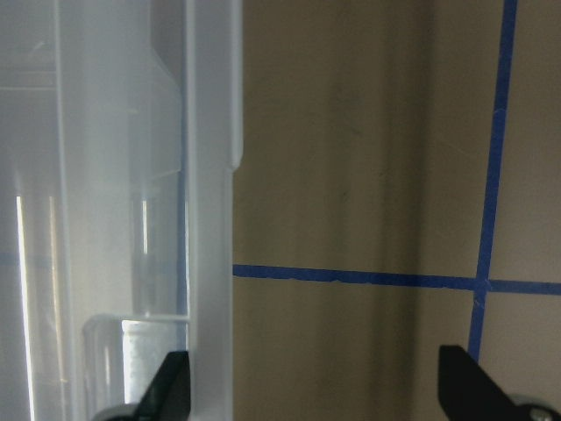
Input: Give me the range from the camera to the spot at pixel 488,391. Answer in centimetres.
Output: 11.3 centimeters.
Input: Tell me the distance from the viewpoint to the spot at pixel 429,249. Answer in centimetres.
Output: 32.2 centimeters.
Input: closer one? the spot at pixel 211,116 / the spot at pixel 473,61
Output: The spot at pixel 211,116.
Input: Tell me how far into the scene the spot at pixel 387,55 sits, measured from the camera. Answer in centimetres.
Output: 30.6 centimeters.
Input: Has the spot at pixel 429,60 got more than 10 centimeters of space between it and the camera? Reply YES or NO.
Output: YES.
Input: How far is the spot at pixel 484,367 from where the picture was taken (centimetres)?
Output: 33.2 centimeters.
